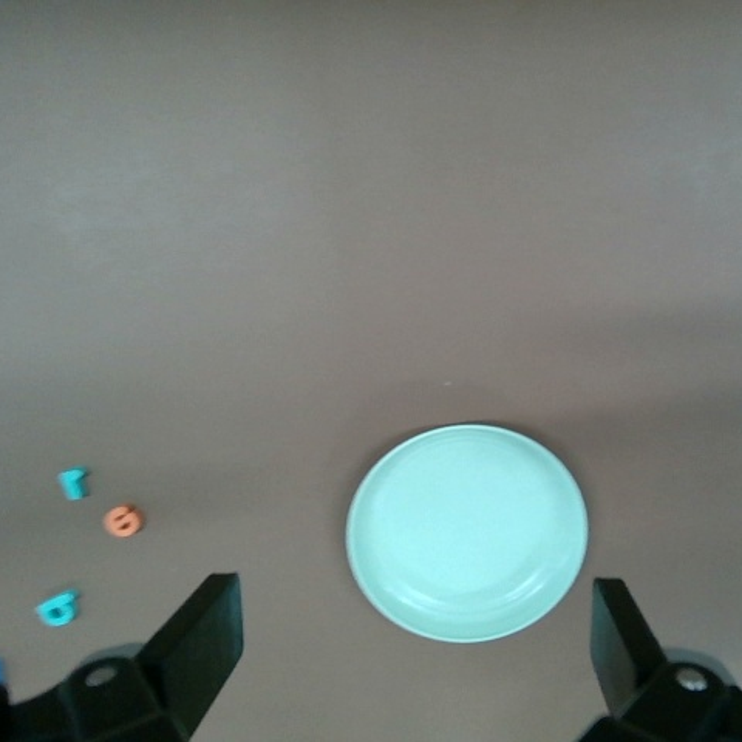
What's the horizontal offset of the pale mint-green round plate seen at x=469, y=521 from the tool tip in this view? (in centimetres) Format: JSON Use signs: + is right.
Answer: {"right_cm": 2.1}
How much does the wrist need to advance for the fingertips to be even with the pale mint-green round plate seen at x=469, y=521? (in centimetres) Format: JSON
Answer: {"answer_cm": 33.9}
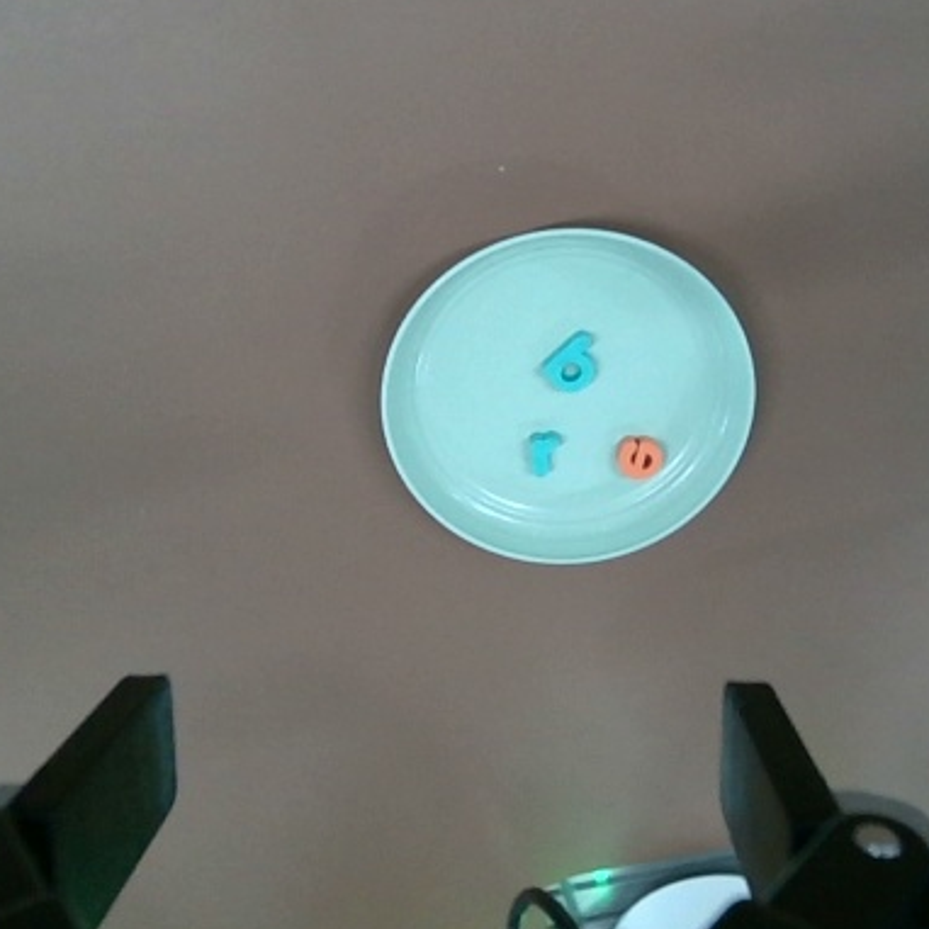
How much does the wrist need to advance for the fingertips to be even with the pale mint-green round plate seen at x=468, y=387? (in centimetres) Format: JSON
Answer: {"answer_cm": 35.6}
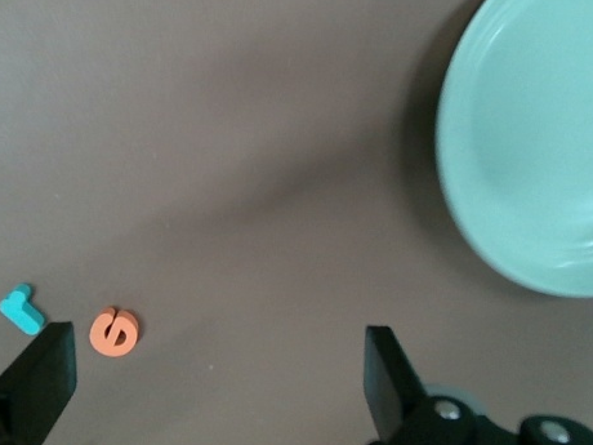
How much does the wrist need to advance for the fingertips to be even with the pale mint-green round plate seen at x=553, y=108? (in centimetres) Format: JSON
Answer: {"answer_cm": 11.6}
